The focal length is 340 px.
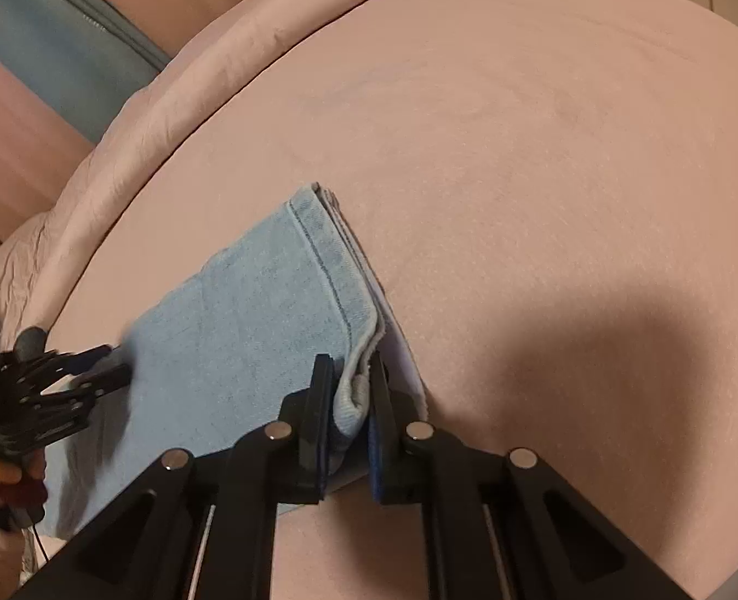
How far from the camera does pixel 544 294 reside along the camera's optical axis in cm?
12.0

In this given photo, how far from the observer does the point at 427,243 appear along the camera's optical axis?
0.15m

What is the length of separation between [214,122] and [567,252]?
484 mm

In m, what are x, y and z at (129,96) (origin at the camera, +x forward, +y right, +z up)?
(0.821, -0.867, 0.733)

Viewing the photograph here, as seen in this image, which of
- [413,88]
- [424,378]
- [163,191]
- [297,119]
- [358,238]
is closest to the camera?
[424,378]

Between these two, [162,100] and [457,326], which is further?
[162,100]

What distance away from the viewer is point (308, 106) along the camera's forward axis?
0.905 feet

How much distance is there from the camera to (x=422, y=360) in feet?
0.43

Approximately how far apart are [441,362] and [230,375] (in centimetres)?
10.8

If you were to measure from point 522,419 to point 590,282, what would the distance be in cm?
5.9

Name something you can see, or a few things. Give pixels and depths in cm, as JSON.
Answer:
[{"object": "pants", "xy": [251, 329], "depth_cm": 17.0}]

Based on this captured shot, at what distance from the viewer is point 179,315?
0.686 ft

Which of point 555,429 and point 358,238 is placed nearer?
point 555,429

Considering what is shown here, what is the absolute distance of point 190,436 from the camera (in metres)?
0.16

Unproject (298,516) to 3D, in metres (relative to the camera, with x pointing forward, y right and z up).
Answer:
(0.126, -0.030, -0.098)

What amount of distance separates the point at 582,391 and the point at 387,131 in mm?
188

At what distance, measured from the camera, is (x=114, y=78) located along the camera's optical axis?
74.2cm

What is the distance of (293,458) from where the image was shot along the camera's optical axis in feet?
0.25
